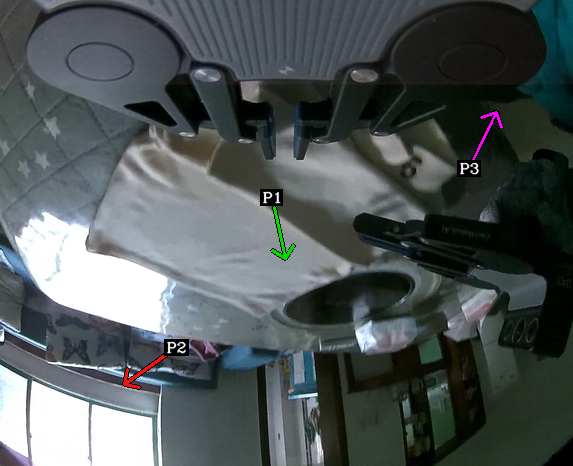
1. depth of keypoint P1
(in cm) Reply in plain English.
I'd estimate 30.6 cm.
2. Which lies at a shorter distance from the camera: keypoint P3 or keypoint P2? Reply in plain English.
Going with keypoint P3.
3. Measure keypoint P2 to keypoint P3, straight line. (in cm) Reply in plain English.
Around 261.7 cm.
